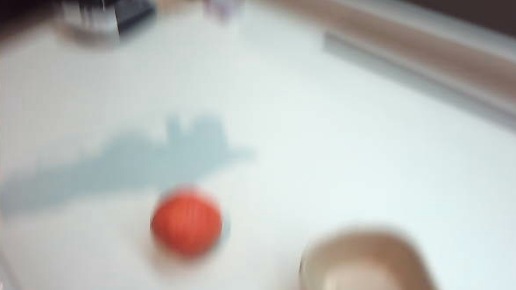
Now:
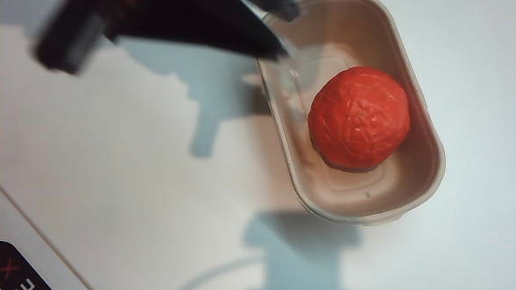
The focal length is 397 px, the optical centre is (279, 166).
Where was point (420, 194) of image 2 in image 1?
out of view
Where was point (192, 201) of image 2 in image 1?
out of view
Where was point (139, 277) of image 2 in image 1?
out of view
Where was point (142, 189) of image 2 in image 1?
out of view
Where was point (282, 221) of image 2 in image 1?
out of view
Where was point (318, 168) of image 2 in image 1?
out of view
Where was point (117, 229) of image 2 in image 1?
out of view
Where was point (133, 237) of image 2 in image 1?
out of view
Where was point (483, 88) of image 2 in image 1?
out of view
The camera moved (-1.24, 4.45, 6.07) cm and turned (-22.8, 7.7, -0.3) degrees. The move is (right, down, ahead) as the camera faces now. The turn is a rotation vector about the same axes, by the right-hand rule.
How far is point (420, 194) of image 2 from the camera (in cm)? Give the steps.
Same point in image 1: out of view, so can't triangulate
Depth by eye ≈ 28.0 cm
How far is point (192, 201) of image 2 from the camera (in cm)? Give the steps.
Same point in image 1: out of view, so can't triangulate
Depth by eye ≈ 33.1 cm
